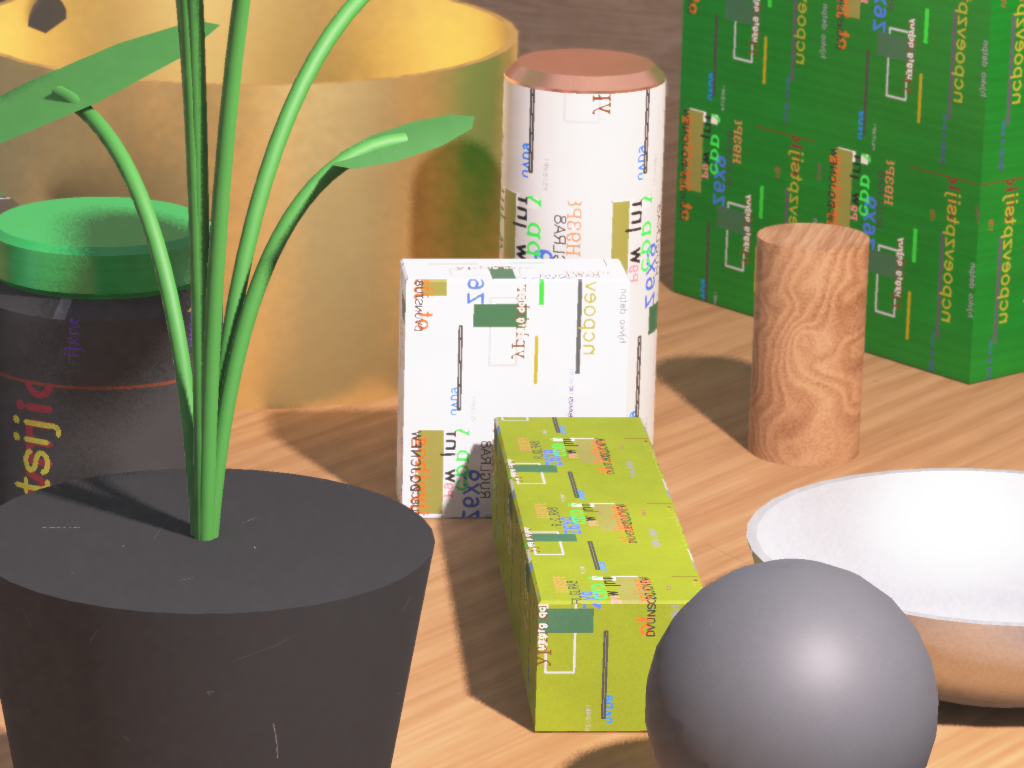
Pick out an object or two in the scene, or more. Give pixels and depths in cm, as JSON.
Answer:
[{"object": "cylinder", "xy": [808, 344], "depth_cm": 134.2}]

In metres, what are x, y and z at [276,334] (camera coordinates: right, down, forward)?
(-0.081, -0.017, 1.396)

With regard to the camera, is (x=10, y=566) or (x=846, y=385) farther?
(x=846, y=385)

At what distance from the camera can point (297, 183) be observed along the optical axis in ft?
4.53

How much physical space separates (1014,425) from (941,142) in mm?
110

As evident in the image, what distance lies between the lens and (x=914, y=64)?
1.45 metres

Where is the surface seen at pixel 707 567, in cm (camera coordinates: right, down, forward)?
(6.0, 5.7, 125.0)

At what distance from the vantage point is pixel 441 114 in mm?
1404

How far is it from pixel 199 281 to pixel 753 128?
0.61m

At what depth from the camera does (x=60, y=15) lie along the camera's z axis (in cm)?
152.5

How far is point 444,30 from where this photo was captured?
1528mm

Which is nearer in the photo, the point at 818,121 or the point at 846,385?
the point at 846,385

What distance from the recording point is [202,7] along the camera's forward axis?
2.975ft

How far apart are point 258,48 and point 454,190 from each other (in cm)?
17.5

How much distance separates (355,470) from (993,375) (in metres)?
0.26

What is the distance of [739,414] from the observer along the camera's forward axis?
1411 millimetres

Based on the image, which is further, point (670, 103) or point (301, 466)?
point (670, 103)

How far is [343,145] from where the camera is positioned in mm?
1382
